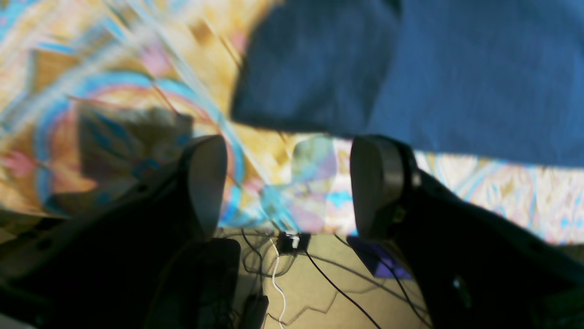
Input: If you stretched a string from point (49, 26) straight to the t-shirt at pixel (434, 77), how long would it be?
A: 35 cm B: 19 cm
Output: B
Input: Camera-to-point (524, 77) range?
A: 17 cm B: 8 cm
Output: A
Input: Quick one: depth of the t-shirt at pixel (434, 77)?
A: 15 cm B: 9 cm
Output: A
Input: Depth of point (49, 26) from the viewer?
A: 25 cm B: 15 cm C: 42 cm D: 9 cm
Output: D
Input: Estimate depth: point (22, 167).
A: 18 cm B: 3 cm C: 6 cm D: 10 cm
Output: D
Input: Point (271, 87) closer than 9 cm to the lens?
A: Yes B: No
Output: B
